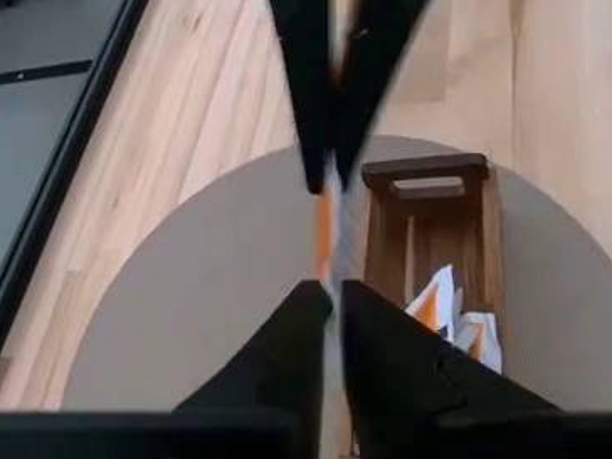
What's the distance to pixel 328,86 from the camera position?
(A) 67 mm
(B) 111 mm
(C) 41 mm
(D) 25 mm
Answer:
(B)
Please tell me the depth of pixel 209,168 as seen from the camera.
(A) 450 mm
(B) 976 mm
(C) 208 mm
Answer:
(A)
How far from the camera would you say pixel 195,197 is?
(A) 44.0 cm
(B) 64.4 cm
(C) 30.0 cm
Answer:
(A)
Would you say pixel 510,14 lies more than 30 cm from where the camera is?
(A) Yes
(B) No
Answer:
(A)
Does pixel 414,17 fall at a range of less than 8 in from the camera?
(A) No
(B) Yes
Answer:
(B)
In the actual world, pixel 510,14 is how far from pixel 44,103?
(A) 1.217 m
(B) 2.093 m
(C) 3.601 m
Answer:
(B)
